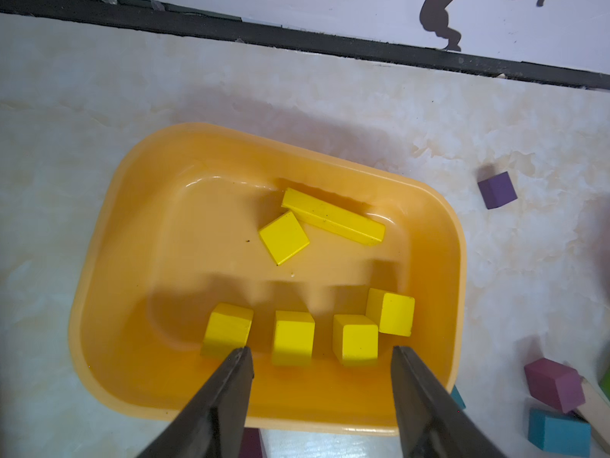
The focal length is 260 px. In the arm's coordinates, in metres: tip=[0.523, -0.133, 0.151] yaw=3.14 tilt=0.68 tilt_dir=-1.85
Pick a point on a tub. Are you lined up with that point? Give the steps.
Tub: pixel (108, 246)
Where the gripper would land if it went straight down: (289, 313)
Gap right in the picture: about -0.111 m
Gap up in the picture: about 0.046 m
Picture right, in the arm's axes = (cos(yaw), sin(yaw)) = (cos(3.14), sin(3.14)) = (-1.000, 0.002)
Picture up, in the arm's axes = (-sin(yaw), cos(yaw)) = (-0.002, -1.000)
Move = gap right * picture right + gap up * picture up = -0.111 * (-1.000, 0.002) + 0.046 * (-0.002, -1.000) = (0.111, -0.046) m
Goal = tip + move = (0.523, -0.133) + (0.111, -0.046) = (0.634, -0.179) m
Distance to move = sqrt(0.111^2 + (-0.046)^2) = 0.120 m
Lined up (within 0.02 m)? 0.120 >= 0.02, so no
